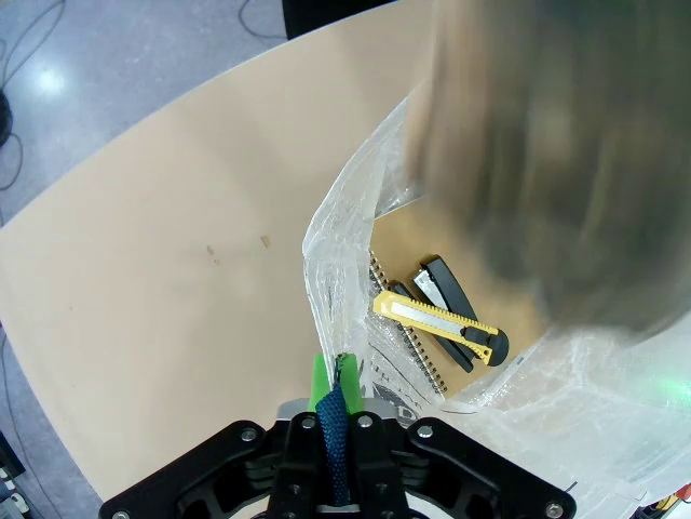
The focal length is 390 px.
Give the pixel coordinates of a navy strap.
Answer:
(336, 433)

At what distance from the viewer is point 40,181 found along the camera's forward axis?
4.103ft

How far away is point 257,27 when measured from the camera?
128.6 cm

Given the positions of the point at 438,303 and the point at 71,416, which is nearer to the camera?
the point at 438,303

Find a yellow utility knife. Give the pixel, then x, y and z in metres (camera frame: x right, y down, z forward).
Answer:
(436, 328), at (0.065, 0.045, 0.268)

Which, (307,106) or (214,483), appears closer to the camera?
(214,483)

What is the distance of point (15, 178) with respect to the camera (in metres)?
1.239

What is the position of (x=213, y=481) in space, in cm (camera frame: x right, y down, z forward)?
(-3.3, 5.4, 8.3)

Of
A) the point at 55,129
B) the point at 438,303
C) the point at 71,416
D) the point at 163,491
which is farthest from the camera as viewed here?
the point at 55,129

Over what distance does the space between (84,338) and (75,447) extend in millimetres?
156

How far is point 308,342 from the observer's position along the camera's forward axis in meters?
0.399

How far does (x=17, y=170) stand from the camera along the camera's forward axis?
1.238 m

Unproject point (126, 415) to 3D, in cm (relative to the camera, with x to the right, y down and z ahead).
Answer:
(-25.6, 17.7, 38.6)

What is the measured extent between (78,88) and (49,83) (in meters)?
0.199

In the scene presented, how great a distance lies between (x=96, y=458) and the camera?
383mm

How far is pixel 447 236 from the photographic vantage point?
29.7 centimetres

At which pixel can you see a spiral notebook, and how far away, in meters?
(397, 236), 0.287 meters

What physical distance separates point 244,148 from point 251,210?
6.7 cm

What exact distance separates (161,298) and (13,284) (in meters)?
0.227

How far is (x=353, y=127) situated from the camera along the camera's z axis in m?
0.399
